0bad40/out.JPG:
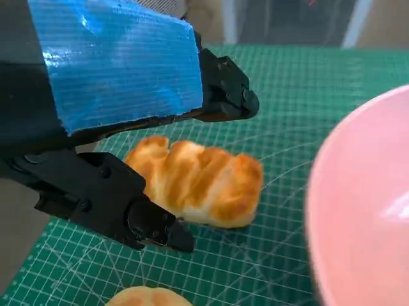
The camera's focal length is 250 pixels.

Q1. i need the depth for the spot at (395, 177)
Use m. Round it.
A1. Approximately 0.16 metres

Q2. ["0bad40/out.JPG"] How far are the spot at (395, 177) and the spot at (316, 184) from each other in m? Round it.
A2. Approximately 0.08 metres

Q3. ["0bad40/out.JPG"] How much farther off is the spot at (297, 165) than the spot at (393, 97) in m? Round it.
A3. Approximately 0.10 metres

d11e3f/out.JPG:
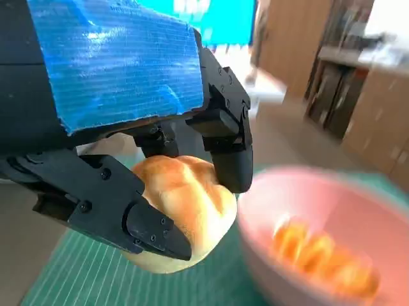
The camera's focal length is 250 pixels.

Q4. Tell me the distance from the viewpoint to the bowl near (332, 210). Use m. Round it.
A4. Approximately 0.32 metres

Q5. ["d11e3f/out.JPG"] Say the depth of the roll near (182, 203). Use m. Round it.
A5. Approximately 0.11 metres

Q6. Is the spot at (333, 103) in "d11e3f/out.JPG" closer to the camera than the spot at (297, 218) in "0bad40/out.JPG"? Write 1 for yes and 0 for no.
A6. 0

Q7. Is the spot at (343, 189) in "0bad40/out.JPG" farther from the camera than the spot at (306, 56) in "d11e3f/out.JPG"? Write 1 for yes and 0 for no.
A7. 0

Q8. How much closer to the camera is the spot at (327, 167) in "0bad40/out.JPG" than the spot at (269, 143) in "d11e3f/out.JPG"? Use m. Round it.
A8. 2.06 metres

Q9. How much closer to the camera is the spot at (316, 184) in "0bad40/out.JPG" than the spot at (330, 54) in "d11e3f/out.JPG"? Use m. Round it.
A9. 2.62 metres

